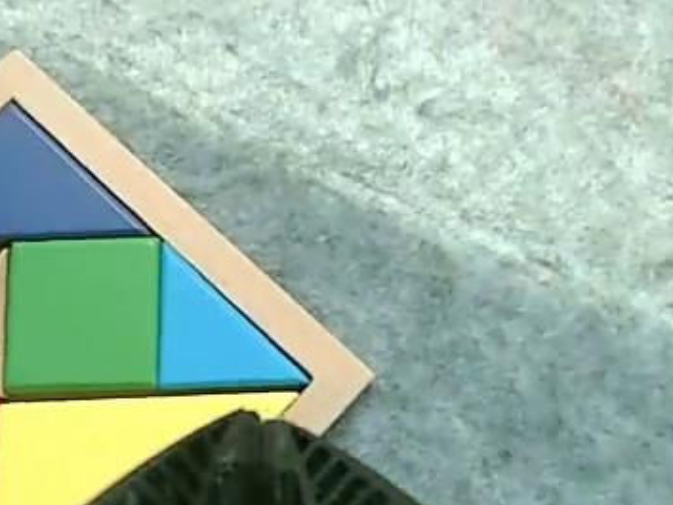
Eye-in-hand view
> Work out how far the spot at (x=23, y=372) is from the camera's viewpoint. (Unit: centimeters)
About 19.4 cm
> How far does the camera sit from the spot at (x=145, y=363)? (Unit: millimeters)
About 194 mm
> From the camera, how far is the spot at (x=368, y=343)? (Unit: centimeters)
About 20.4 cm
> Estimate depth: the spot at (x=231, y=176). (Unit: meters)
About 0.213 m
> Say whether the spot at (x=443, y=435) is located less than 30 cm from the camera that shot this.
Yes
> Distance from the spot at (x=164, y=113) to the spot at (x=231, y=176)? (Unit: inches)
About 0.9 in
